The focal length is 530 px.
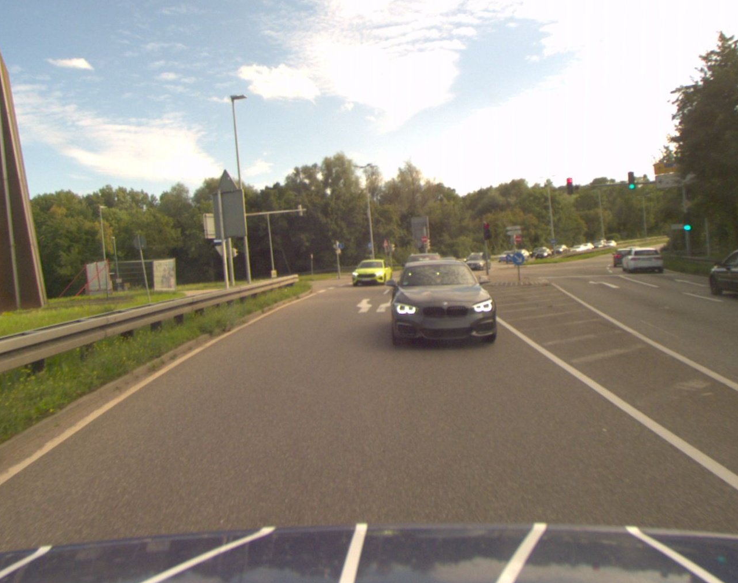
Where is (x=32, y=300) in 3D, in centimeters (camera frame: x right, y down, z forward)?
(-1566, 36, 2427)

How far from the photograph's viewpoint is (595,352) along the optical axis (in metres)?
8.60

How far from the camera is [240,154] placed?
2151 cm

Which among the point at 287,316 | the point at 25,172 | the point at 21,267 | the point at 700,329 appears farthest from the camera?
the point at 25,172

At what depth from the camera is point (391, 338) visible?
10146mm

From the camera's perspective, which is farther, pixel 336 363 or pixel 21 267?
pixel 21 267

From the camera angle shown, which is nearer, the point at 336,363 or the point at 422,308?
the point at 336,363

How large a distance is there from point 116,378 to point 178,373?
1334 mm

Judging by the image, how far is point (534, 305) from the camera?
52.5ft

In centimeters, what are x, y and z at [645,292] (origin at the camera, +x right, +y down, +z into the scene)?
(965, 0, 1866)

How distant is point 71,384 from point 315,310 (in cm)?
1055

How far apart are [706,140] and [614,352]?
20725 millimetres

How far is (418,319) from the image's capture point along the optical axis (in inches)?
370

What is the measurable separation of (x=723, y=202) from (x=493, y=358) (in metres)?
32.5

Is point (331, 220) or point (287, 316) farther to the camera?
point (331, 220)

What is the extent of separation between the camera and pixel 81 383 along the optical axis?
675 cm

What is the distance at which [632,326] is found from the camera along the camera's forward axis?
36.1ft

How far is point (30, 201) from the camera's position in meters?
25.9

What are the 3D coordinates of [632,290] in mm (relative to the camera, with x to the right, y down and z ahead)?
(9673, -73, 19609)

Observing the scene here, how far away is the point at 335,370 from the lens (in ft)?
25.9

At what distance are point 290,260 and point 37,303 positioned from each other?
5038 centimetres

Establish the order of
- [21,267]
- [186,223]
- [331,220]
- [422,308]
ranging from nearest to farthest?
1. [422,308]
2. [21,267]
3. [331,220]
4. [186,223]

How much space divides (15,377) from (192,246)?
68713mm
